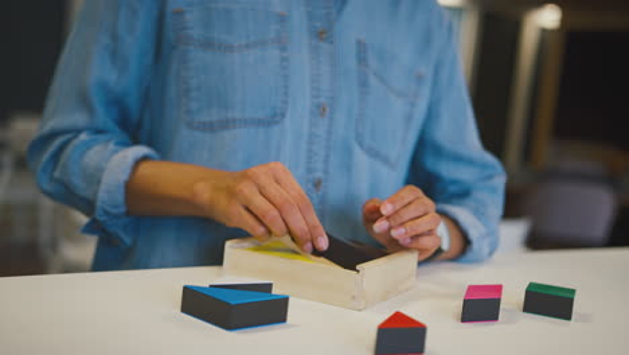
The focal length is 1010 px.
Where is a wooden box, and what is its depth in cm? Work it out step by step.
Pixel: (324, 276)
Edges: (223, 265), (414, 284)
Apparent span = √((414 − 223)² + (284 − 265)²) = 192 px
Real span ≈ 18.2 cm
Depth = focal length × real span ÷ apparent span = 1010 × 18.2 ÷ 192 = 95.7 cm
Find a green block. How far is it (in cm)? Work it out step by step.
Pixel: (551, 289)
Edges: (527, 287), (575, 293)
Apparent span = √((575 − 527)² + (293 − 287)²) = 48 px
Real span ≈ 4.7 cm
Depth = focal length × real span ÷ apparent span = 1010 × 4.7 ÷ 48 = 98.9 cm
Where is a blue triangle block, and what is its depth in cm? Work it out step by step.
Pixel: (237, 295)
Edges: (186, 287), (286, 297)
Apparent span = √((286 − 186)² + (297 − 287)²) = 100 px
Real span ≈ 8.6 cm
Depth = focal length × real span ÷ apparent span = 1010 × 8.6 ÷ 100 = 86.9 cm
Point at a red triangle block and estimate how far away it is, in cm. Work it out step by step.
Pixel: (401, 322)
Edges: (381, 323), (425, 324)
Apparent span = √((425 − 381)² + (324 − 323)²) = 44 px
Real span ≈ 3.6 cm
Depth = focal length × real span ÷ apparent span = 1010 × 3.6 ÷ 44 = 82.6 cm
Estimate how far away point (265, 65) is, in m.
1.21
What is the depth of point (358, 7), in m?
1.28
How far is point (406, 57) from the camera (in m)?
1.34
